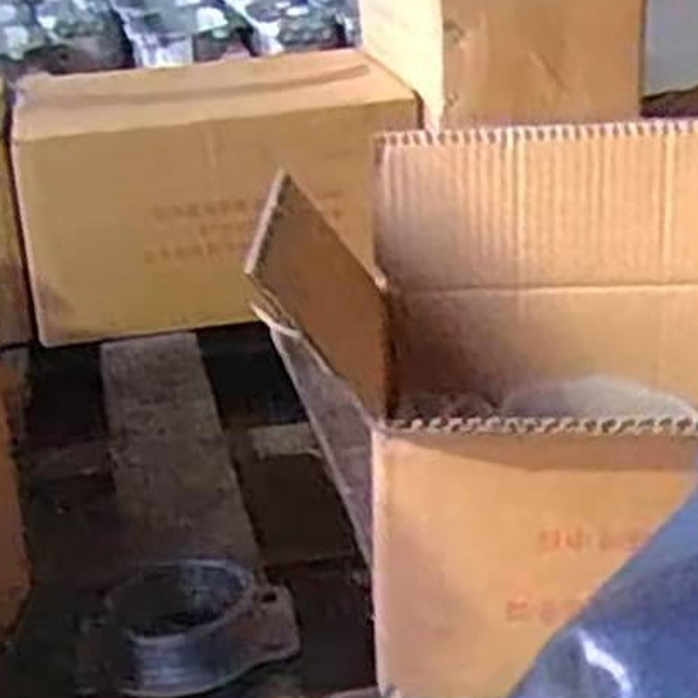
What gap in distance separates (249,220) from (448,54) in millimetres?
237

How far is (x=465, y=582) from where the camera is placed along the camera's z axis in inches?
25.95

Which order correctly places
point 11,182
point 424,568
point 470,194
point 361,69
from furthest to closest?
1. point 361,69
2. point 11,182
3. point 470,194
4. point 424,568

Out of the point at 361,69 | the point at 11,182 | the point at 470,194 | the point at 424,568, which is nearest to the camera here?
the point at 424,568

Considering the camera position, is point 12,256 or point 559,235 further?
point 12,256

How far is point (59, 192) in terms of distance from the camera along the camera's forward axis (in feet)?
3.656

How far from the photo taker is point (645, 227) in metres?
0.793

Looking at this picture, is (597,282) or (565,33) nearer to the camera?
(597,282)

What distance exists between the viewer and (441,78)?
45.16 inches

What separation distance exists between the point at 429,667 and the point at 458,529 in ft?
0.311

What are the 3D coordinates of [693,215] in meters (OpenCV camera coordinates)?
(0.215, -0.084, 0.787)

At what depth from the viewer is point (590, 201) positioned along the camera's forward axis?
31.03 inches

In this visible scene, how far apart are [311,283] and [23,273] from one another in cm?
46.9

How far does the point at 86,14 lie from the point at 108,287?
1.109 meters

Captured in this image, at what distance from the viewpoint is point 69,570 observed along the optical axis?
781 millimetres

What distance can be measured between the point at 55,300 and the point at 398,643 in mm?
604

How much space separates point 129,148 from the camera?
3.609 ft

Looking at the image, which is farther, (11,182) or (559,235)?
(11,182)

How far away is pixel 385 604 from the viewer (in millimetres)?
665

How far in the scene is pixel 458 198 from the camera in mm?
786

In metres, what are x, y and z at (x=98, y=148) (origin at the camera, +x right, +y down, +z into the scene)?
(-0.219, -0.176, 1.093)

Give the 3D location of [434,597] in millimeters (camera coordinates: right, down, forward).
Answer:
(45, 130, 665)

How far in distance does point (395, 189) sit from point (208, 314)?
0.461m
